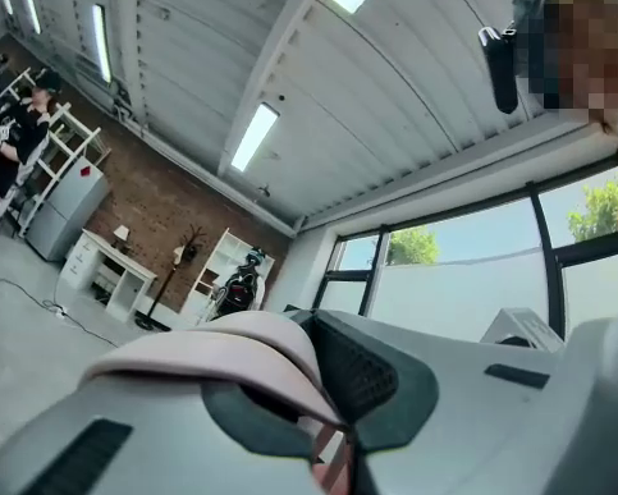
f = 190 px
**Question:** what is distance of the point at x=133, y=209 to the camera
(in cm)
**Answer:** about 294.8 cm

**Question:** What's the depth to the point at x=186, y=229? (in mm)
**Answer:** about 3473 mm

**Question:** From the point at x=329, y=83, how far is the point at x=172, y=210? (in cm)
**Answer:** about 357.2 cm

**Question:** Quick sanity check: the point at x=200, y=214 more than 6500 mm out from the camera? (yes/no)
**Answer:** no

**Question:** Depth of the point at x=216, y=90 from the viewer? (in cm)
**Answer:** about 196.8 cm

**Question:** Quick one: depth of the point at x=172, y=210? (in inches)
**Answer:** about 131.8 in

